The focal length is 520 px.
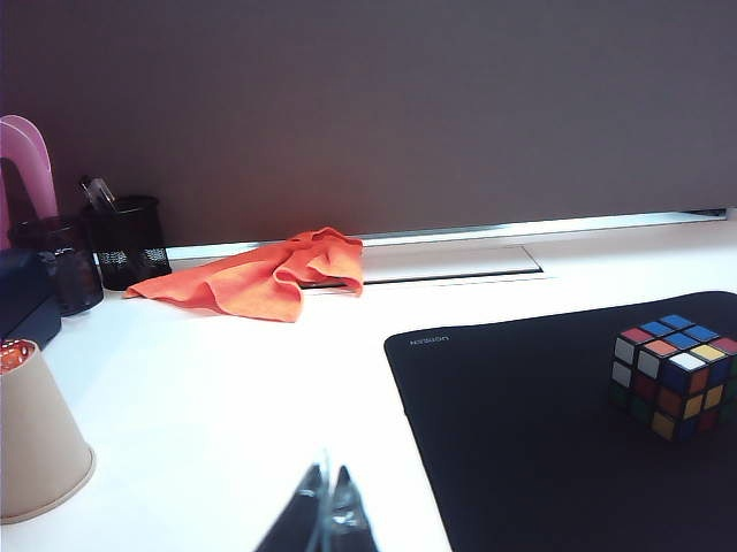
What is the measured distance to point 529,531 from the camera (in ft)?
0.942

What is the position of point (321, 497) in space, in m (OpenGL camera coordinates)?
(-0.035, -0.135, -0.321)

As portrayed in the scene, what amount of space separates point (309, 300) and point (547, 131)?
14.81 inches

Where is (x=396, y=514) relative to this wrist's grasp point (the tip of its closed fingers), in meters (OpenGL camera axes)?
(0.020, -0.101, -0.212)

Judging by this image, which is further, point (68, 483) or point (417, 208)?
point (417, 208)

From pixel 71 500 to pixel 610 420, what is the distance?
1.178 ft

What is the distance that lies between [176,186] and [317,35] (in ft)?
0.860

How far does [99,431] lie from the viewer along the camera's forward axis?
0.392 metres

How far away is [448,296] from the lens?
56.9 cm

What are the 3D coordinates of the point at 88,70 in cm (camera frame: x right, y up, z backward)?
(-34.2, 24.4, -61.9)

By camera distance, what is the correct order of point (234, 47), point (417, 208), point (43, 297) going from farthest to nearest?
1. point (417, 208)
2. point (234, 47)
3. point (43, 297)

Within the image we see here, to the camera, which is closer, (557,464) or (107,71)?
(557,464)

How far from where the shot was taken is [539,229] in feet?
2.468

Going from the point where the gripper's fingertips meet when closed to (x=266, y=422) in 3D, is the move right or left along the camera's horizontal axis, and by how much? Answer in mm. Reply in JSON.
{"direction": "left", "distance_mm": 74}

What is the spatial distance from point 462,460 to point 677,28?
59.4 cm

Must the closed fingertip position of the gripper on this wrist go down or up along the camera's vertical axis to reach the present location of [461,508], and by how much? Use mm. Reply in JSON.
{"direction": "down", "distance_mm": 97}

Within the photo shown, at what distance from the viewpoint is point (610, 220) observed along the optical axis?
0.754 metres

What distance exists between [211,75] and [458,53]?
29.8 cm

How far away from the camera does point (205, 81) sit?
24.82 inches

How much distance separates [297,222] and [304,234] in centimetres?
4.3

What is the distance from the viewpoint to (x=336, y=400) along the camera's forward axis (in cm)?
40.9

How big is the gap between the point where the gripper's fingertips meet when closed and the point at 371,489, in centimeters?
24.9

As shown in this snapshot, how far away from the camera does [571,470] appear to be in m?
0.325

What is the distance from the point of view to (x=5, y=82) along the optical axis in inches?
24.47

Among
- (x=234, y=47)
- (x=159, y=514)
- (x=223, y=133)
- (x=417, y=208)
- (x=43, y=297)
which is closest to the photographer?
(x=159, y=514)

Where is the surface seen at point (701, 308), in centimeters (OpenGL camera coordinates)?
(31.0, -3.0, -50.5)

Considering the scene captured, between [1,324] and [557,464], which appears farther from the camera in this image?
[1,324]
